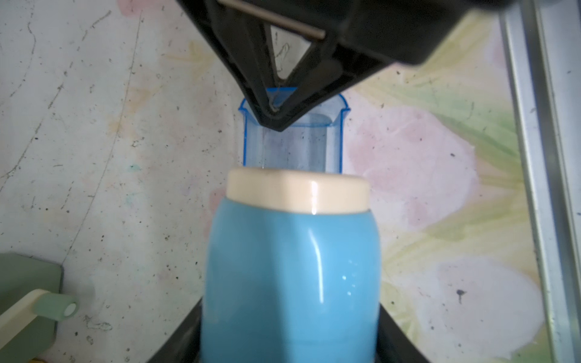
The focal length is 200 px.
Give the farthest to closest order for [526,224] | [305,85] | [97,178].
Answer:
[97,178], [526,224], [305,85]

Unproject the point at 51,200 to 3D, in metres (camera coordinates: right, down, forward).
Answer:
(-0.174, 0.017, 0.150)

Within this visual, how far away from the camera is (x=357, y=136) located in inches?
5.12

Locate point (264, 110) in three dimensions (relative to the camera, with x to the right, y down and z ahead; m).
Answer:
(-0.011, -0.032, 0.106)

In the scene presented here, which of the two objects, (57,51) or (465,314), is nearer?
(465,314)

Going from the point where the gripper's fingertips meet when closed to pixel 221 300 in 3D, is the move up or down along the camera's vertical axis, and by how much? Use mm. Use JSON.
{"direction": "up", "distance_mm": 21}

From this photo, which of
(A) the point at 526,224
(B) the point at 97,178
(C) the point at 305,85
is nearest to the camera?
(C) the point at 305,85

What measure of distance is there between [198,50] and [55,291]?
18.8cm

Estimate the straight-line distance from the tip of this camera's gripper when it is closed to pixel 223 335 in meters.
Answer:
0.049

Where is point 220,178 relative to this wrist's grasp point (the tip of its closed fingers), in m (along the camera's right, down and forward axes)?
(-0.045, -0.049, 0.043)

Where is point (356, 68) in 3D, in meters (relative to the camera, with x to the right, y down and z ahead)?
(0.022, -0.031, 0.064)

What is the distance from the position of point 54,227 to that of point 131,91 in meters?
0.110

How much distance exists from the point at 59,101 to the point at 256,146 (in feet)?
0.498

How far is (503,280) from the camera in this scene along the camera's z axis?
0.399 ft

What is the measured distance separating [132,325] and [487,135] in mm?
261

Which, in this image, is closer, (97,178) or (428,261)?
(428,261)

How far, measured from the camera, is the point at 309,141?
0.435ft

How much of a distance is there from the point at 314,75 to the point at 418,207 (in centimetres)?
10.3

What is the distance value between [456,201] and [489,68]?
0.078m

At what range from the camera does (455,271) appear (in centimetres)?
12.4

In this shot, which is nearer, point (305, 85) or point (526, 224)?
point (305, 85)

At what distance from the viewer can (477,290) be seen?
0.403 feet

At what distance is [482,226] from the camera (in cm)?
12.3

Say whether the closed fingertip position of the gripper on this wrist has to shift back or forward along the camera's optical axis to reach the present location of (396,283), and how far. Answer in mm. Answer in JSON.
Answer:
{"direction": "forward", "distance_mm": 32}

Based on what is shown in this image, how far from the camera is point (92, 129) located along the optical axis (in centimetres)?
14.7

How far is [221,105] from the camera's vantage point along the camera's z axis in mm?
138

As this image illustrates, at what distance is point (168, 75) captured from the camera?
0.142m
